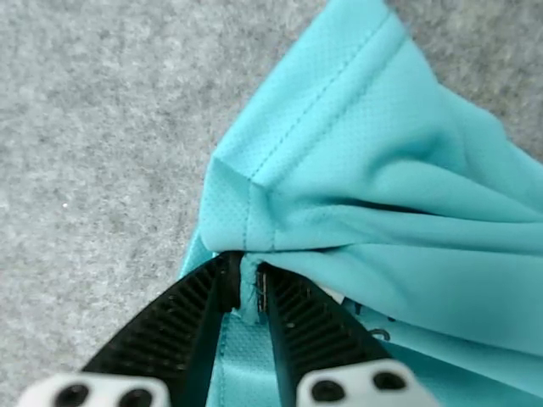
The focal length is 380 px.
Question: Determine whether pixel <226, 358> is positioned at a distance of less than 9 inches from the camera. Write 1 for yes and 0 for no.
Answer: 1

Question: Looking at this photo, what's the depth of pixel <75, 23> in inches?
Answer: 4.6

Question: At what distance from the camera does pixel <59, 146> appear in inches?
Answer: 4.9

Question: what is distance of pixel <325, 193> to the camera
I need it in inches.
Answer: 4.3

